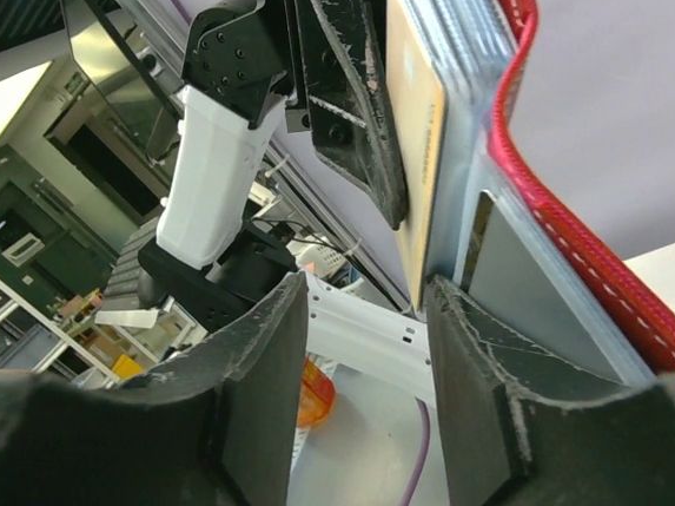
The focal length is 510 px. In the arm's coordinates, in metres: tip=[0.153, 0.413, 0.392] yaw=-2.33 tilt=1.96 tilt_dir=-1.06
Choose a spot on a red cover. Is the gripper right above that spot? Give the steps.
Red cover: pixel (670, 347)
Spot straight below the gripper: below the picture
Offset right in the picture ≈ 0.055 m
Offset up in the picture ≈ -0.062 m, after correcting for the viewing angle (in raw pixels, the point is above the landing spot)
Picture right, in the arm's axes = (cos(yaw), sin(yaw)) = (cos(-2.33), sin(-2.33)) = (-0.688, -0.725)
Picture up, in the arm's axes = (-sin(yaw), cos(yaw)) = (0.725, -0.688)
Move = offset right × picture right + offset up × picture up = 0.055 × (-0.688, -0.725) + (-0.062) × (0.725, -0.688) = (-0.083, 0.003) m
Goal = tip + move = (0.153, 0.413) + (-0.083, 0.003) = (0.070, 0.416) m
Length of the move = √((-0.083)² + 0.003²) = 0.083 m
Lined up (within 0.02 m)? 0.083 ≥ 0.02, so no
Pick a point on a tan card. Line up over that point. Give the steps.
Tan card: pixel (417, 74)
Spot straight below the gripper: below the picture
Offset right in the picture ≈ 0.046 m
Offset up in the picture ≈ -0.013 m, after correcting for the viewing angle (in raw pixels, the point is above the landing spot)
Picture right, in the arm's axes = (cos(yaw), sin(yaw)) = (cos(-2.33), sin(-2.33)) = (-0.688, -0.725)
Picture up, in the arm's axes = (-sin(yaw), cos(yaw)) = (0.725, -0.688)
Move = offset right × picture right + offset up × picture up = 0.046 × (-0.688, -0.725) + (-0.013) × (0.725, -0.688) = (-0.041, -0.024) m
Goal = tip + move = (0.153, 0.413) + (-0.041, -0.024) = (0.112, 0.389) m
Length of the move = √((-0.041)² + (-0.024)²) = 0.048 m
Already lined up (within 0.02 m)? 0.048 ≥ 0.02, so no
